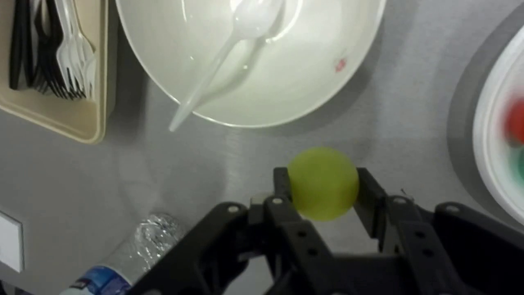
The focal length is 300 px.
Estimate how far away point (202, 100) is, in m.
0.23
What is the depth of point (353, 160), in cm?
28.8
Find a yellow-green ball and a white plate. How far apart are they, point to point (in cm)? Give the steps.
Yellow-green ball: at (322, 172), depth ≈ 15.1 cm
White plate: at (283, 74), depth ≈ 24.8 cm
Offset in the image plane ≈ 7.5 cm
Depth offset = 24.8 - 15.1 = 9.7 cm
Distance = √(offset in the image plane² + depth offset²) = √(7.5² + 9.7²) = 12.3 cm
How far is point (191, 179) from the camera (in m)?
0.36
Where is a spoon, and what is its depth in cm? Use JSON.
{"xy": [255, 14], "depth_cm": 23.3}
